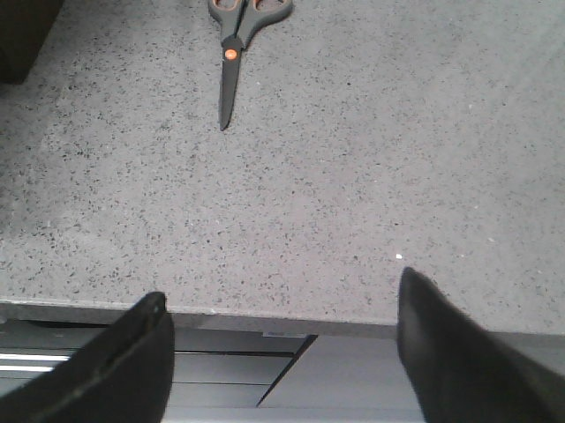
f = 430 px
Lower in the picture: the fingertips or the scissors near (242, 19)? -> The fingertips
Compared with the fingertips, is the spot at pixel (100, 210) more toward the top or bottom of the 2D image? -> Top
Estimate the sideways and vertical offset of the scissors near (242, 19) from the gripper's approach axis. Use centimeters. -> Left: 4.1 cm; up: 8.7 cm
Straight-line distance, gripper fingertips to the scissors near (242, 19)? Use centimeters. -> Approx. 36.0 cm
